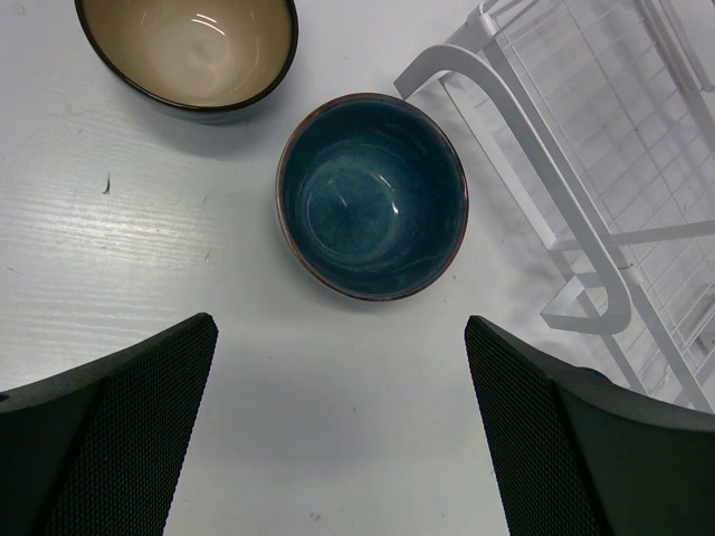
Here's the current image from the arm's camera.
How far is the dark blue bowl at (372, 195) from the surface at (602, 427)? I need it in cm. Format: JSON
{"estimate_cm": 29.9}
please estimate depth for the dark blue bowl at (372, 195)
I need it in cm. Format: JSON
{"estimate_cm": 35.2}
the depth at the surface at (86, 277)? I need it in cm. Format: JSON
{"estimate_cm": 28.4}
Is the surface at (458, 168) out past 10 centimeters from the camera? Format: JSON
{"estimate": true}
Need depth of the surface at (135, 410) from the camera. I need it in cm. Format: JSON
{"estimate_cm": 9.7}
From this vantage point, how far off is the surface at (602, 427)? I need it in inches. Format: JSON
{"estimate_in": 2.6}
